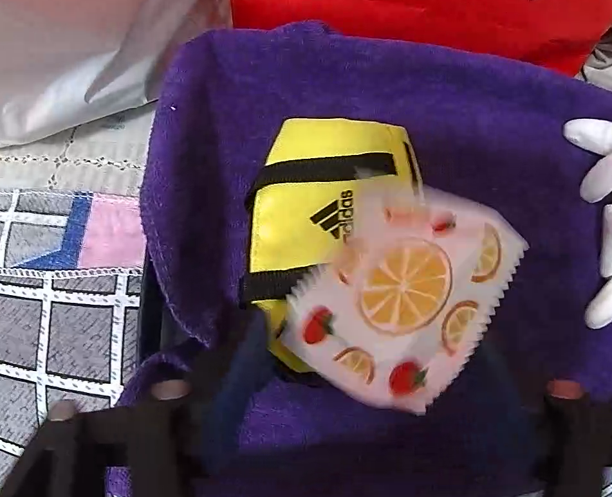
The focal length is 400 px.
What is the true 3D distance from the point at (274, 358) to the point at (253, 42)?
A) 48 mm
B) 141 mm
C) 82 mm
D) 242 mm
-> B
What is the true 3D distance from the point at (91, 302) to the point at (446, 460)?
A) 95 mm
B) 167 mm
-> B
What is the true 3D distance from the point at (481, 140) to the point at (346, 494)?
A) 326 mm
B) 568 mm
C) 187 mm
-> C
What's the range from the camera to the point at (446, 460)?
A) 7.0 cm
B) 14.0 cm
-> B
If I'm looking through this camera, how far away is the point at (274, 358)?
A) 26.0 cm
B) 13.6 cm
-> B
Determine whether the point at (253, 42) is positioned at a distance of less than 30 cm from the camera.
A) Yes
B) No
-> A
